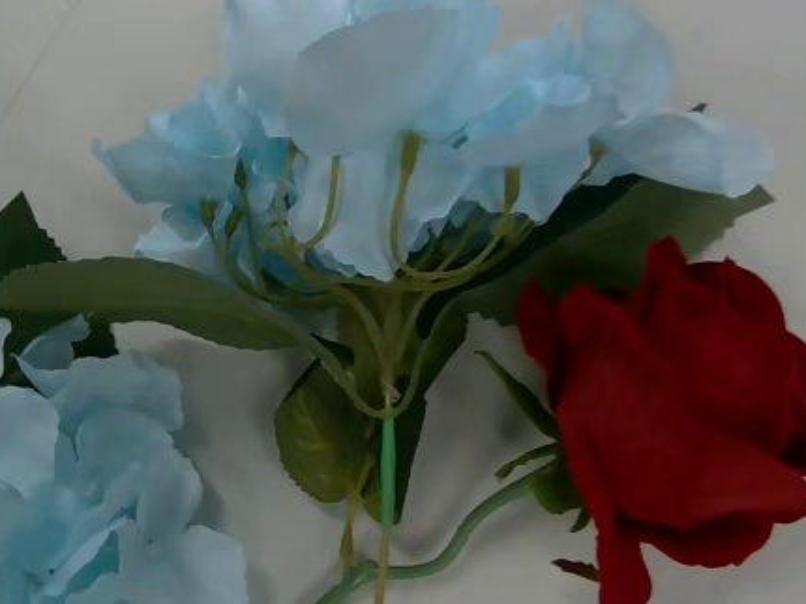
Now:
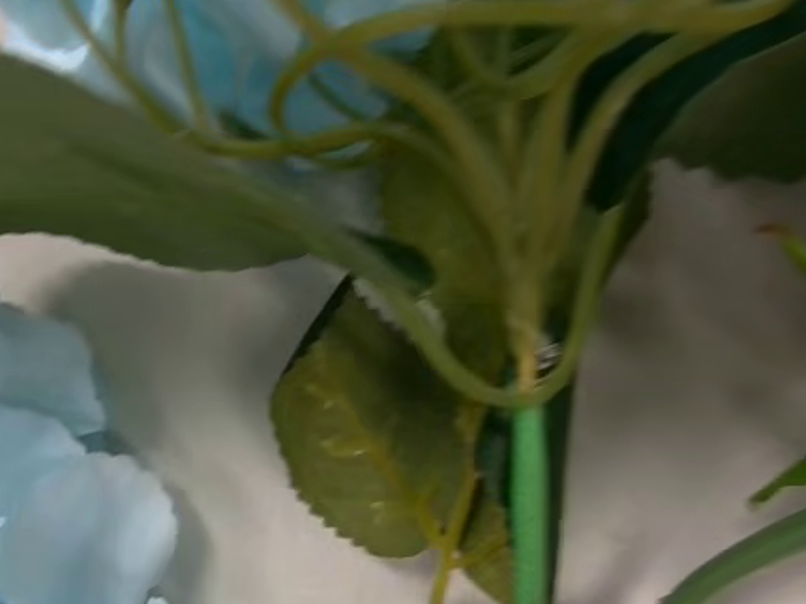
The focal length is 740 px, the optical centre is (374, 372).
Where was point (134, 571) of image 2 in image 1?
[185, 511]
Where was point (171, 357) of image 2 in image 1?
[217, 394]
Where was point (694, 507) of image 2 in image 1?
[480, 483]
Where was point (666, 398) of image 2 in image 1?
[468, 428]
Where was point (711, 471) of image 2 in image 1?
[488, 465]
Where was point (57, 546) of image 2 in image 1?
[156, 484]
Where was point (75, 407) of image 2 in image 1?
[168, 415]
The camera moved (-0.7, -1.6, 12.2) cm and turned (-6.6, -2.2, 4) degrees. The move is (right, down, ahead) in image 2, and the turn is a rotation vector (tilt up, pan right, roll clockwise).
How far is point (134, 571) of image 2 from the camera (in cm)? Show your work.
Same point in image 1: (185, 511)
Lens distortion: small
With the camera's turn undone = (185, 511) rotated by (6.6, 2.2, -4) degrees = (225, 435)
Disparity in y = 435 - 571 = -136 px
Pixels from centre = 435 - 372 = 63 px
Depth = (focal length × move down - pixels from centre × move ahead) / disparity = (740 × (-1.6) - 63 × 12.2) / (-136) = (-1184 - 768.6) / (-136) = -1952.6 / (-136) = 14.4 cm
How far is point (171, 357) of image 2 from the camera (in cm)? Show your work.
Same point in image 1: (217, 394)
Lens distortion: small
With the camera's turn undone = (217, 394) rotated by (6.6, 2.2, -4) degrees = (245, 319)
Disparity in x = 245 - 171 = 74 px
Pixels from centre = 245 - 374 = -129 px
Depth = (focal length × move right - pixels from centre × move ahead) / disparity = (740 × (-0.7) - (-129) × 12.2) / 74 = (-518 - (-1573.8)) / 74 = 1055.8 / 74 = 14.3 cm
